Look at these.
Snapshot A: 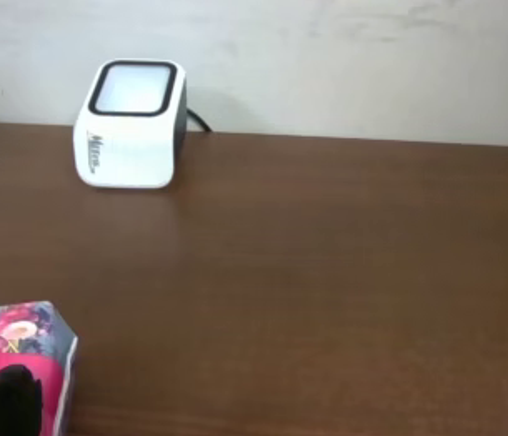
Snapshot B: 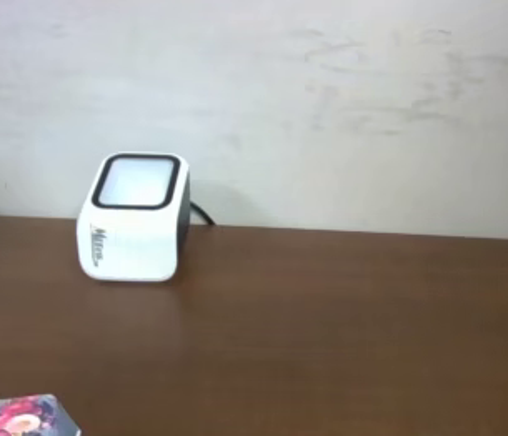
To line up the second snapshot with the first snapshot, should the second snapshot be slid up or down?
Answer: up
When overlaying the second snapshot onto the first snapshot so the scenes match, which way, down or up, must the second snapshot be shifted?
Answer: up
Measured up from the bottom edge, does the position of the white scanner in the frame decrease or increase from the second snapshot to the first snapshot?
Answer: increase
